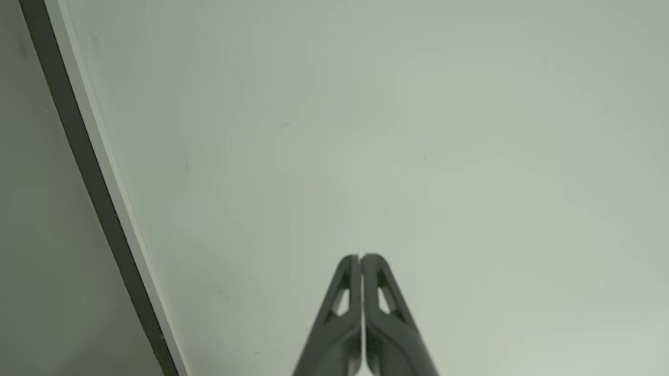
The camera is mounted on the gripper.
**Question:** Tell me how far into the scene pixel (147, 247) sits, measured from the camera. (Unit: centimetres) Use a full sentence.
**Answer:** Along the camera's viewing axis, pixel (147, 247) is 76.8 centimetres out.

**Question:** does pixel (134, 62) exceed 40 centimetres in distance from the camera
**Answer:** yes

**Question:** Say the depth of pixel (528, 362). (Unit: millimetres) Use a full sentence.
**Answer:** The distance from the camera to pixel (528, 362) is 829 millimetres.

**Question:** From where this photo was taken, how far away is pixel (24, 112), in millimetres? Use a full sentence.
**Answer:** The camera sees pixel (24, 112) at a depth of 592 millimetres.

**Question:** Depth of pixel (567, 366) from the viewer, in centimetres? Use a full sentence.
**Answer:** The distance between the lens and pixel (567, 366) is 82.6 centimetres.

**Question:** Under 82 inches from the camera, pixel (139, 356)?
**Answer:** yes

